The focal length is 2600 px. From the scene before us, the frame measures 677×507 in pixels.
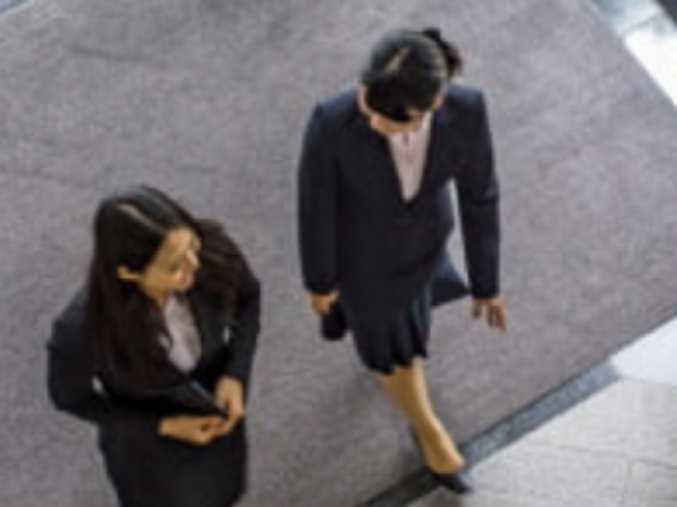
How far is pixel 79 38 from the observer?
23.6 feet

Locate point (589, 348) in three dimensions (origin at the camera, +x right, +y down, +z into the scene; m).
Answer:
(0.63, 0.24, 6.51)

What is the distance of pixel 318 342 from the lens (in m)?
6.55

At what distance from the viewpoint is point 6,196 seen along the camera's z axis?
6.87 meters

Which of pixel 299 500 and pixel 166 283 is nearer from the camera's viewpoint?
pixel 166 283

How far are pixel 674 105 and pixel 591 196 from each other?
0.41 meters

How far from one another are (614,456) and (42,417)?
1.41 metres

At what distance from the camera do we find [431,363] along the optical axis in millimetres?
6522

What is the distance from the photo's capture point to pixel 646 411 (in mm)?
6388

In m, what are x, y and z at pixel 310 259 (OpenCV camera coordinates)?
(-0.06, 0.01, 5.61)

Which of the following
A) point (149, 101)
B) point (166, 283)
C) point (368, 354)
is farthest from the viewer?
point (149, 101)

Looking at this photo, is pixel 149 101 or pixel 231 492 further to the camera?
pixel 149 101

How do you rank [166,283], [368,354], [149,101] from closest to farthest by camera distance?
[166,283], [368,354], [149,101]

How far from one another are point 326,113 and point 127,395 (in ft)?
2.31

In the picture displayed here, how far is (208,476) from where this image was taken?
5.56m

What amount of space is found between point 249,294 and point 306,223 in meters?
0.34

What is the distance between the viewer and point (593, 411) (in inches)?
252

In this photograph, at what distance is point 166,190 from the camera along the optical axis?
6809 millimetres

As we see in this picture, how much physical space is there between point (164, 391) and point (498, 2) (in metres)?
2.34

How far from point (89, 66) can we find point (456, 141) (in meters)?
2.01

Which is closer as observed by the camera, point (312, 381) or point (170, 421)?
point (170, 421)

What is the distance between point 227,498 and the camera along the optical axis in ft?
18.6

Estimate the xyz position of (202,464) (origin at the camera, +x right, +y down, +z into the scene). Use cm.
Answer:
(-29, 45, 551)
